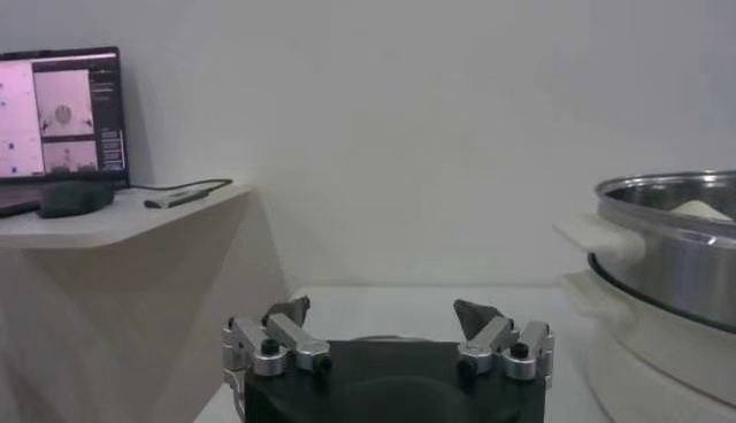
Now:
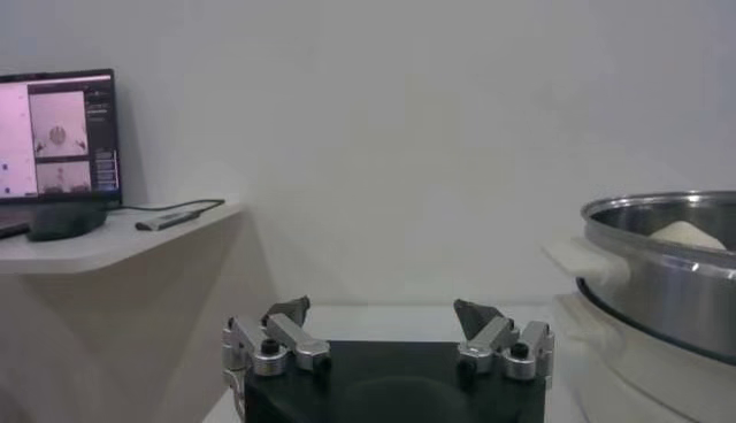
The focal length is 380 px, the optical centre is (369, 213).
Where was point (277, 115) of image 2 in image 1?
[284, 94]
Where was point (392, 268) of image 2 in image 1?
[399, 249]
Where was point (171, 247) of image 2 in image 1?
[178, 228]
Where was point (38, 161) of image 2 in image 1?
[44, 140]
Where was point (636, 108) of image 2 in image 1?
[650, 88]
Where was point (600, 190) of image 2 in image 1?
[610, 171]
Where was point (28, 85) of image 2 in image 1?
[32, 63]
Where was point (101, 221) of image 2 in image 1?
[110, 199]
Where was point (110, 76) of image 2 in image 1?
[116, 54]
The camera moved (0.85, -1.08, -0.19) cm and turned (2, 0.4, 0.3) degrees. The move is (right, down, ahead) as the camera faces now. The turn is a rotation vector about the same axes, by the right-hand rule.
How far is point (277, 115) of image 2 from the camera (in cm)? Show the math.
In image 1: (284, 94)
Lens distortion: small
Without the rotation = (284, 94) rotated by (-2, -0.4, -0.3) degrees = (282, 109)
Disparity in y = 109 - 115 = -6 px, too small to triangulate
Depth ≈ 67.6 cm
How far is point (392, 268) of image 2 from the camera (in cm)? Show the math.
In image 1: (399, 249)
Lens distortion: small
Without the rotation = (399, 249) rotated by (-2, -0.4, -0.3) degrees = (397, 262)
Disparity in y = 262 - 268 = -6 px, too small to triangulate
Depth ≈ 69.5 cm
